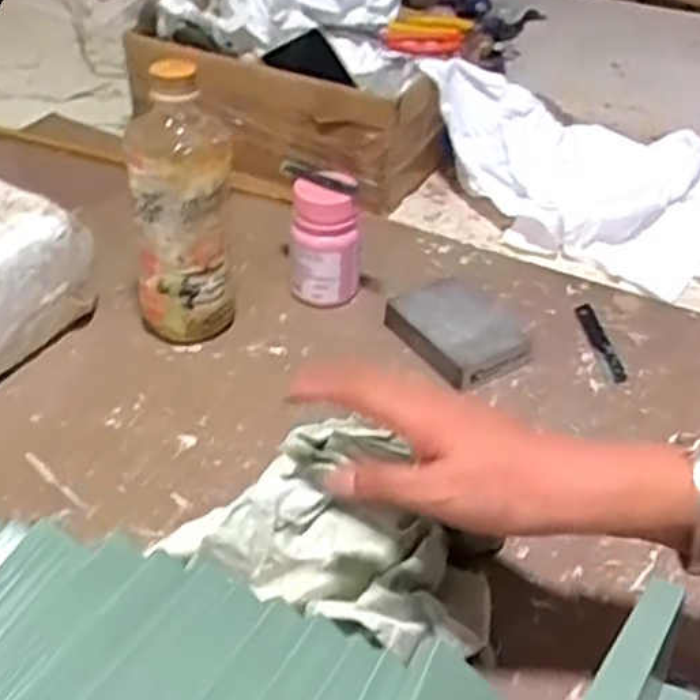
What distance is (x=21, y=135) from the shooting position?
36.42 inches

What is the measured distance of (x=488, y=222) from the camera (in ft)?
2.778

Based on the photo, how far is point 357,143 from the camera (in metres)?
0.813

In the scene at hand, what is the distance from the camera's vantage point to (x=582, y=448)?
1.213ft

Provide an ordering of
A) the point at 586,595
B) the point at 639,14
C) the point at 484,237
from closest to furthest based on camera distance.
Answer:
the point at 586,595 < the point at 484,237 < the point at 639,14

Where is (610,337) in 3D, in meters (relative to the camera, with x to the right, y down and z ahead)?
(0.217, -0.011, 0.680)

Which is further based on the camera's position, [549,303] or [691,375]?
[549,303]

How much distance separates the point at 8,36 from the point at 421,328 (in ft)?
3.087

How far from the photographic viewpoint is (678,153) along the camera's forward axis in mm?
818

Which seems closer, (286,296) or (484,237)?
(286,296)

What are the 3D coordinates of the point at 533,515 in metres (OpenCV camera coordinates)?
(0.082, 0.074, 0.365)

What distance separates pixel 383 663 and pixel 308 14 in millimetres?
806

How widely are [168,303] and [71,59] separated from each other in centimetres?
70.7

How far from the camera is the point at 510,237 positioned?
82.0 centimetres

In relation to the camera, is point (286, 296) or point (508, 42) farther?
point (508, 42)

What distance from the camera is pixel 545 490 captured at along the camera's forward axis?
36.1 centimetres

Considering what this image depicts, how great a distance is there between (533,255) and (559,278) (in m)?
0.070

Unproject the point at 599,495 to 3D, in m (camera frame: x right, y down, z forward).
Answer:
(0.110, 0.064, 0.358)

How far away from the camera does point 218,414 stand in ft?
1.952

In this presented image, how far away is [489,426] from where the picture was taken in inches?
14.87

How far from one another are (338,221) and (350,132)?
0.626ft

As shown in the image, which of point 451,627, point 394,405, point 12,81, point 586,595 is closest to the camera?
point 394,405

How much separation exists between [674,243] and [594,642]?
18.27 inches
